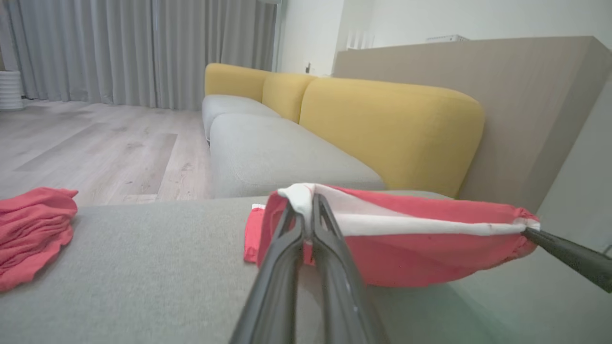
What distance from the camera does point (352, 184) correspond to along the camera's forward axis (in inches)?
30.20

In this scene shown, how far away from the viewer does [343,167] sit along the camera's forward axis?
836mm

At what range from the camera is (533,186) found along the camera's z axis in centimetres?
76.8

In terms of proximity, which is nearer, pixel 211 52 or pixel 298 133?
pixel 298 133

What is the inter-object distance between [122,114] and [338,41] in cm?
240.1

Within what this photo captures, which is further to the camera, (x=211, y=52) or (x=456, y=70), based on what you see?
(x=211, y=52)

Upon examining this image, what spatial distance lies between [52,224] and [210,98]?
222.7 cm

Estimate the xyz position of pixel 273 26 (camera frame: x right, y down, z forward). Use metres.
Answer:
(-0.470, -2.222, 3.284)

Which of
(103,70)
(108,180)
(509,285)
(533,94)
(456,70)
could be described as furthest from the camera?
(103,70)

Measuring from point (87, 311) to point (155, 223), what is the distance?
0.158m

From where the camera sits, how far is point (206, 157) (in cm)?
171.4

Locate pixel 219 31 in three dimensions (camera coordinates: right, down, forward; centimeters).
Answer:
(-115.9, -202.8, 306.8)

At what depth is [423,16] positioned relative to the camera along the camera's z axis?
1.423m

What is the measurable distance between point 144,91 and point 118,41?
2.035ft

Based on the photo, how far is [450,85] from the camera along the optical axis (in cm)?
99.1

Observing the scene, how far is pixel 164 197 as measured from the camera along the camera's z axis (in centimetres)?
113.3

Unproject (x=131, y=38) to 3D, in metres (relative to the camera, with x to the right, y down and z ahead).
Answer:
(-2.155, -1.770, 2.762)

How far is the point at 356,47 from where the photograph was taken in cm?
183.1

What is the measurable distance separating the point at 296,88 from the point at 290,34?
1425 mm

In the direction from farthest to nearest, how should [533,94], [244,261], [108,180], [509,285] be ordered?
[108,180], [533,94], [509,285], [244,261]

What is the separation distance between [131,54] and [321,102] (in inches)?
114.11

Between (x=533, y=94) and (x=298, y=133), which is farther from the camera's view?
(x=298, y=133)

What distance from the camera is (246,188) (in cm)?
65.5
